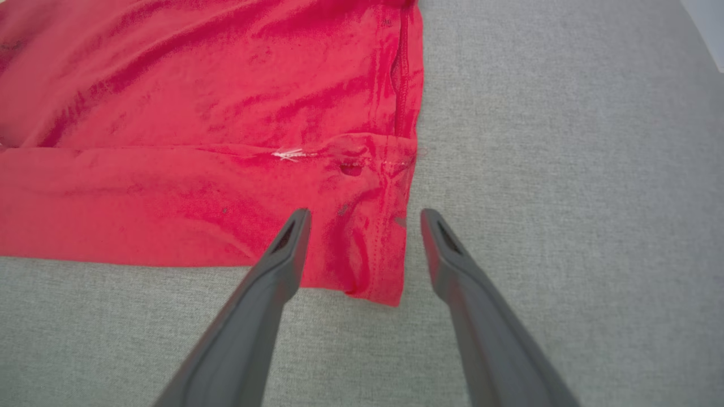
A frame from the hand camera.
the point at [108, 333] depth (from camera) ... 6.2in.
depth reading for the point at [151, 55] ... 7.9in.
estimated depth of the point at [493, 14] ... 8.9in.
depth to the point at [612, 202] ... 6.9in.
estimated depth of the point at [656, 286] ... 6.3in.
the point at [507, 163] or the point at [243, 331] in front ... The point at [243, 331].
real distance the point at [108, 333] to the point at [243, 331] ... 6.4in.
